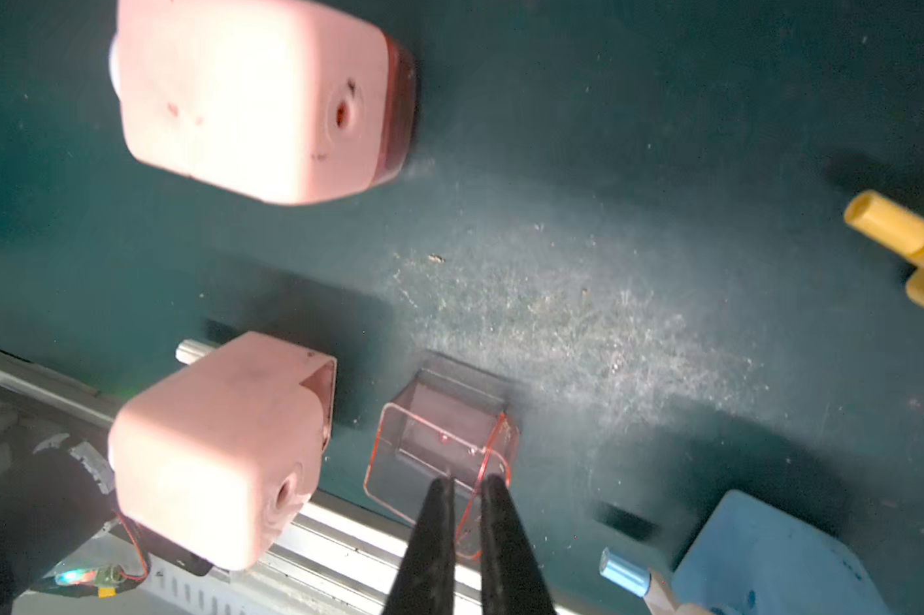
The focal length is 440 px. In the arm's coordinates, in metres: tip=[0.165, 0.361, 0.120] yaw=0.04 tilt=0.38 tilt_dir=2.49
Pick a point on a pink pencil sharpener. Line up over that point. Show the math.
Pink pencil sharpener: pixel (264, 90)
Going straight down, the gripper lands at: (523, 325)
Error right in the image ≈ -0.061 m
Error up in the image ≈ 0.085 m
Image right, in the arm's axes = (cos(yaw), sin(yaw)) = (cos(0.04), sin(0.04)) = (0.999, 0.040)
Image up, in the arm's axes = (-sin(yaw), cos(yaw)) = (-0.040, 0.999)
Move = error right × image right + error up × image up = -0.061 × (0.999, 0.040) + 0.085 × (-0.040, 0.999) = (-0.064, 0.082) m
Goal = tip + move = (0.165, 0.361) + (-0.064, 0.082) = (0.101, 0.443) m
Distance to move = √((-0.064)² + 0.082²) = 0.104 m
Lined up before the move (within 0.02 m)? 0.104 ≥ 0.02, so no
